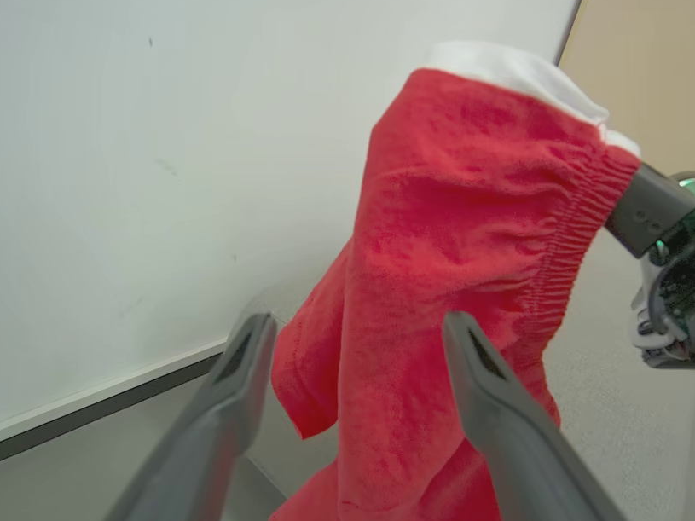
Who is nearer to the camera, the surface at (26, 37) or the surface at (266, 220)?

the surface at (26, 37)

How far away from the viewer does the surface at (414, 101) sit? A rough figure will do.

6 inches

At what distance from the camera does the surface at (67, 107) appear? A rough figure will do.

20 inches

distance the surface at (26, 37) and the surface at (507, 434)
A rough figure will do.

24 inches

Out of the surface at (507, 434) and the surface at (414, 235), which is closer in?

the surface at (507, 434)

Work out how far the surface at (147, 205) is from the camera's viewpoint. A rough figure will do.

25 inches

